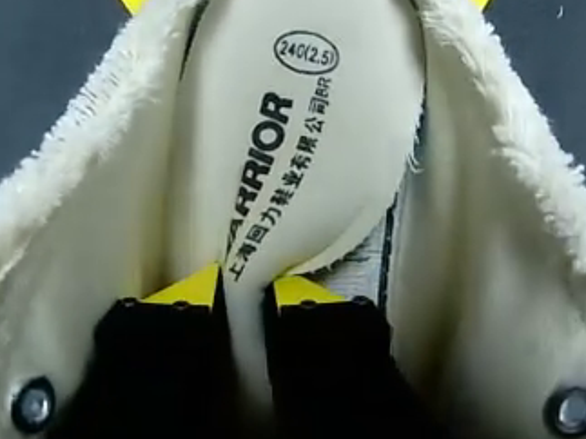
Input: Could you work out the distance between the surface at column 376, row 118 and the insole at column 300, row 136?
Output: 0.8 inches.
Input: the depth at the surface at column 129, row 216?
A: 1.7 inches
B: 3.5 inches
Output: B: 3.5 inches
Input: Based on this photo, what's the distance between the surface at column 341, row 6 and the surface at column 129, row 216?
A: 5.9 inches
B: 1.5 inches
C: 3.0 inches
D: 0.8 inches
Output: C: 3.0 inches
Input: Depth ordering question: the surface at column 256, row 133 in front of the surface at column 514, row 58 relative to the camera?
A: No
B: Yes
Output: B: Yes
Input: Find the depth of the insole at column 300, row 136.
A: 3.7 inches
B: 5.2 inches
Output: A: 3.7 inches
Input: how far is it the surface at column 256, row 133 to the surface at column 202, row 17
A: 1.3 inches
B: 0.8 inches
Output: A: 1.3 inches
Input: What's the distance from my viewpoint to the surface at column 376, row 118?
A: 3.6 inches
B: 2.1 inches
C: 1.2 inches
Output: A: 3.6 inches
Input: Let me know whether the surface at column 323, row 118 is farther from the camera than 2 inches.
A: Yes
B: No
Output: A: Yes
